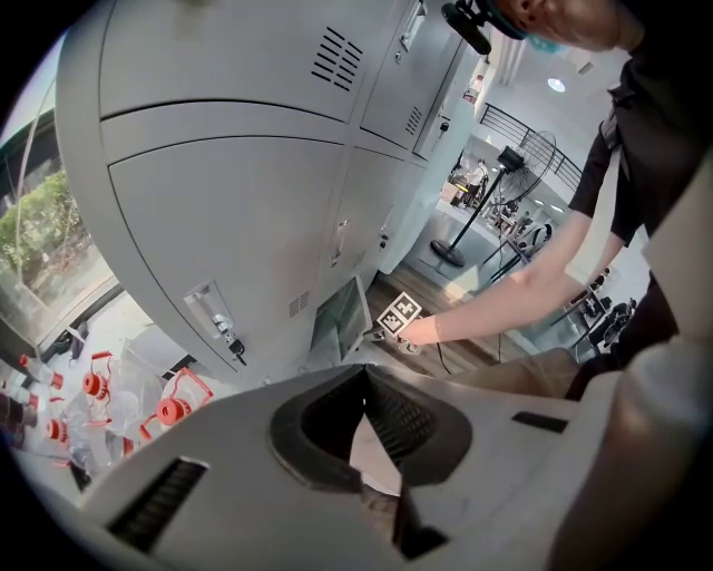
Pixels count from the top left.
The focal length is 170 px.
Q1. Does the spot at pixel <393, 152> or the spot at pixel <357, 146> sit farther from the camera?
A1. The spot at pixel <393, 152>

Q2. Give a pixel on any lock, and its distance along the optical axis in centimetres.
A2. <228, 334>, 24cm

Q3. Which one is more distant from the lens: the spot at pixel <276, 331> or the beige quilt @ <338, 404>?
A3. No beige quilt visible

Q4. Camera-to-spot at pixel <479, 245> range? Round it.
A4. About 228cm

